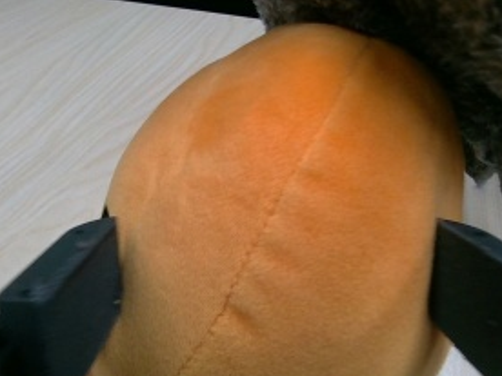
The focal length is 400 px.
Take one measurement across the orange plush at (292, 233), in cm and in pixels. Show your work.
Actual size ≈ 6.9 cm
Endpoints: (113, 215), (432, 248)
Apparent size = √((432 - 113)² + (248 - 215)²) = 321 px
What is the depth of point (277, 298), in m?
0.071
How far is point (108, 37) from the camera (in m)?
0.375
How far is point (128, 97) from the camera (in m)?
0.296
